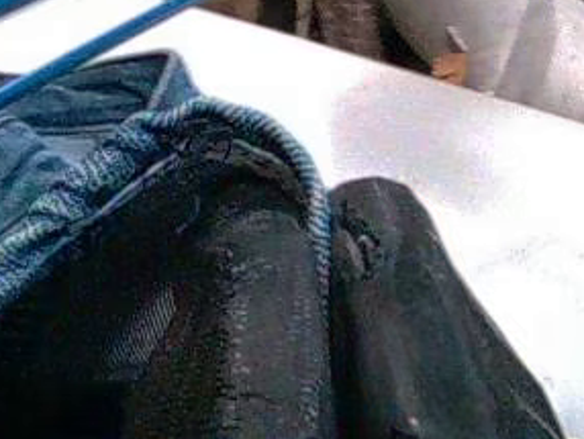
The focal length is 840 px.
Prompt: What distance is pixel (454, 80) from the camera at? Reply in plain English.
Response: The z-distance from the camera to pixel (454, 80) is 94.0 cm.

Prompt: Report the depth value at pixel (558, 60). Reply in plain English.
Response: Pixel (558, 60) lies at roughly 95.0 cm from the camera.

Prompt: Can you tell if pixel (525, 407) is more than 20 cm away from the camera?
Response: no

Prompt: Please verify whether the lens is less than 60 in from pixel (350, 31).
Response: yes

